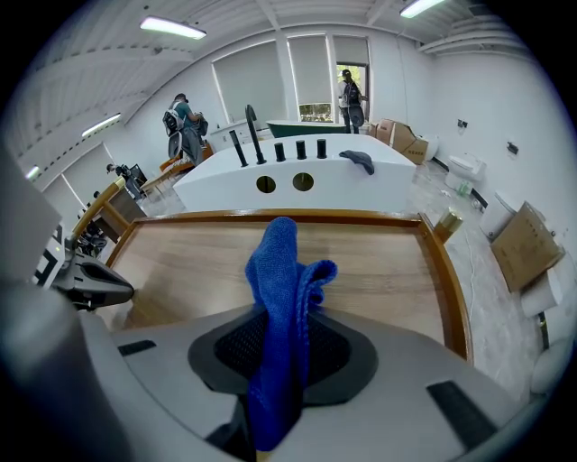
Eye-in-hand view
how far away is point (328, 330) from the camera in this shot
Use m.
0.066 m.
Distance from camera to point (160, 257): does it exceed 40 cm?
Nope.
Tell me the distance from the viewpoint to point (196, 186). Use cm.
74.2 cm.
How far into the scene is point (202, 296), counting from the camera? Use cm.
12.8 cm.
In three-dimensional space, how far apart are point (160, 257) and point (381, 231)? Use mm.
319 mm.
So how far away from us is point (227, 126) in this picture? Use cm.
231.8 cm.
